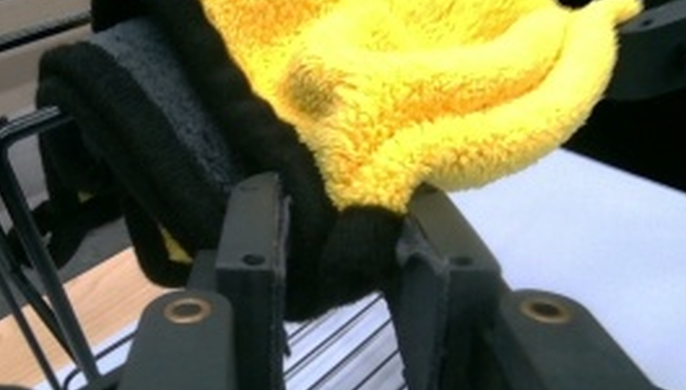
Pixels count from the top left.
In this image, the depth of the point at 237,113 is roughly 4.0 inches.
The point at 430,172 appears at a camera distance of 4.0 inches.
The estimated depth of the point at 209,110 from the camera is 4.1 inches.
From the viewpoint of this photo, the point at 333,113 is 3.9 inches away.
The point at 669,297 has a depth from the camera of 17.3 inches.
